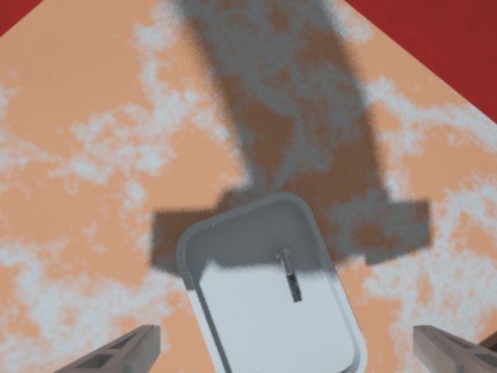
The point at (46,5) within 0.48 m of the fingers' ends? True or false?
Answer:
True
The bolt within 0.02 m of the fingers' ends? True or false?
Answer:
False
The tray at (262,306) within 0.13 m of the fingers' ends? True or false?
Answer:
True
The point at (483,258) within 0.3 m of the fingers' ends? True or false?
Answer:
True
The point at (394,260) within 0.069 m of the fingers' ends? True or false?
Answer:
False
